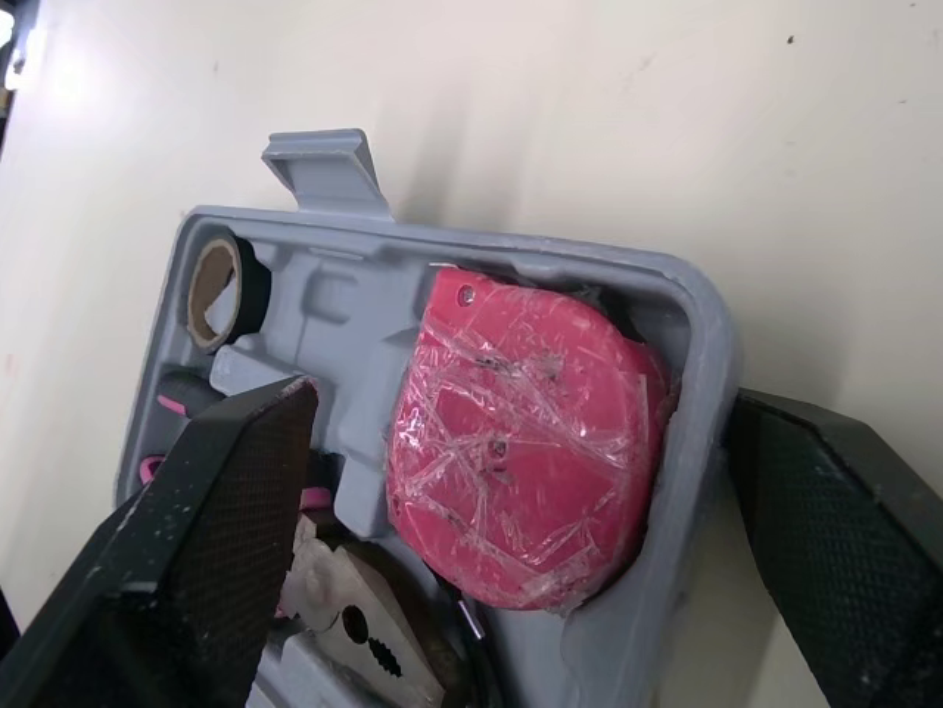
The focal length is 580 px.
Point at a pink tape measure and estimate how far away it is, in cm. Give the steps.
Position in the image: (517, 443)
Endpoints: (485, 603), (563, 294)
Apparent size = √((563 - 485)² + (603 - 294)²) = 319 px
True size ≈ 5.5 cm
Distance from the camera = focal length · true size / apparent size = 580 · 5.5 / 319 = 10.0 cm
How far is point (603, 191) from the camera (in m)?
0.12
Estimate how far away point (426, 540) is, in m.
0.11
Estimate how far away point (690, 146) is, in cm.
11.2
